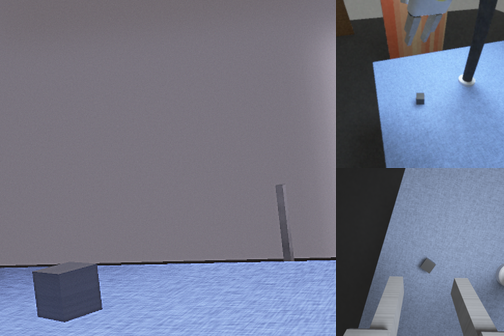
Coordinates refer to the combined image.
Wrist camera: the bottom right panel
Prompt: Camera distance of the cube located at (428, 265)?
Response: about 0.37 meters

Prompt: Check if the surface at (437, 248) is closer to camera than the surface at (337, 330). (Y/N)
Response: Y

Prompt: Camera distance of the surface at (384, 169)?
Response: about 1.26 meters

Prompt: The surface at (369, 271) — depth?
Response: about 1.34 meters

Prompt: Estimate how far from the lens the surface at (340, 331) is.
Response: about 1.41 meters

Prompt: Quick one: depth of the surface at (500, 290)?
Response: about 0.39 meters

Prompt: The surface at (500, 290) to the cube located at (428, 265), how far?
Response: about 0.29 meters

